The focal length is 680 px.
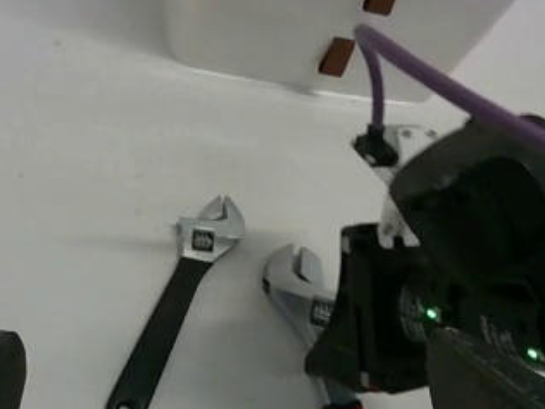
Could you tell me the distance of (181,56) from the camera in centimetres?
56.2

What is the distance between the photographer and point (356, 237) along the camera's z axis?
375mm

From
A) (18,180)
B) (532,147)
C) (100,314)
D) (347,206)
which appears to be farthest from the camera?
(347,206)

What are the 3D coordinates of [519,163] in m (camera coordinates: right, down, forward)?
(0.091, -0.015, 0.253)

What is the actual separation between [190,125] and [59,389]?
0.234m

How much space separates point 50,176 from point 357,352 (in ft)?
0.802

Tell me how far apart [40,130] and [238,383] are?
0.749 feet

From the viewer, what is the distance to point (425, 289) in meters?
0.340

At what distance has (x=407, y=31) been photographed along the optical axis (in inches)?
22.53

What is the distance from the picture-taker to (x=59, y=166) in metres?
0.473

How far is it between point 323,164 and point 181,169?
124mm

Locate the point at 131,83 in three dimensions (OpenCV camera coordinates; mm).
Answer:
(-111, -94, 537)

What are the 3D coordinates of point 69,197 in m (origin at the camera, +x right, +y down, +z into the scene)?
(-0.139, -0.004, 0.462)

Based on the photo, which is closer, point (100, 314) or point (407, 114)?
point (100, 314)

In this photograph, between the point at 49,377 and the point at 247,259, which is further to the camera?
the point at 247,259

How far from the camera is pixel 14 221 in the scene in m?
0.438

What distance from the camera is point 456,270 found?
0.285 m

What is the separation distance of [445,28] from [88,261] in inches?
13.71

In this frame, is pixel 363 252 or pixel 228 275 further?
pixel 228 275

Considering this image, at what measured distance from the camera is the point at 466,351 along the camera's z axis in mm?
124

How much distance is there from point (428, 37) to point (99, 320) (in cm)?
35.7

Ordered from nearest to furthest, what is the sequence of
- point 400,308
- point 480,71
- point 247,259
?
1. point 400,308
2. point 247,259
3. point 480,71

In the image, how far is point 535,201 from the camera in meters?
0.256
